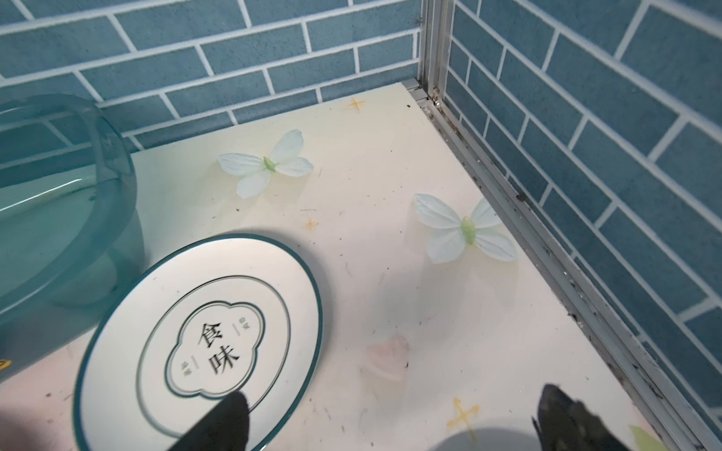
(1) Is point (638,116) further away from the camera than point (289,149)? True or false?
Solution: false
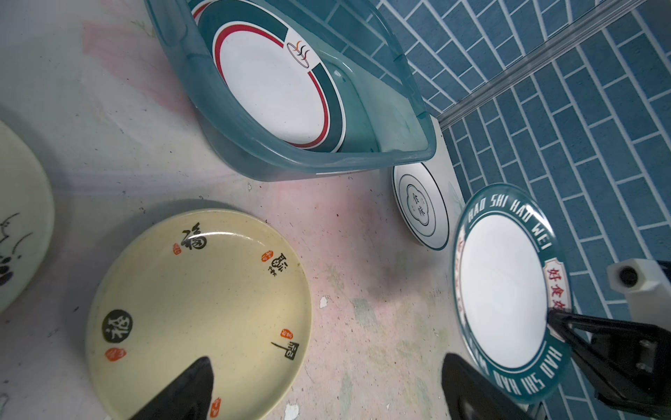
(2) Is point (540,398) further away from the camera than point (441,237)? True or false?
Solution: false
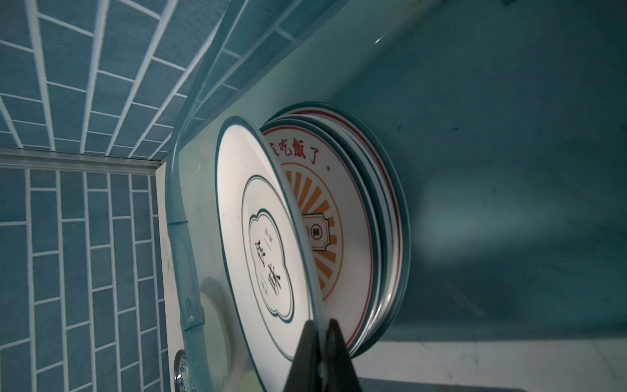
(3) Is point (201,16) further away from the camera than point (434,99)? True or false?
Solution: true
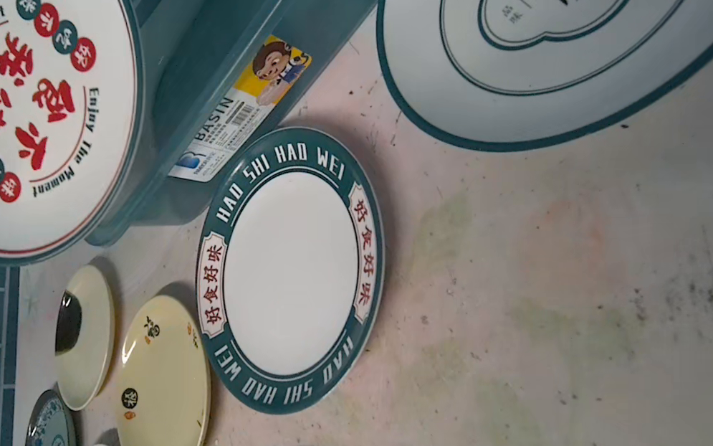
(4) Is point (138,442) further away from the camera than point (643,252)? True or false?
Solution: true
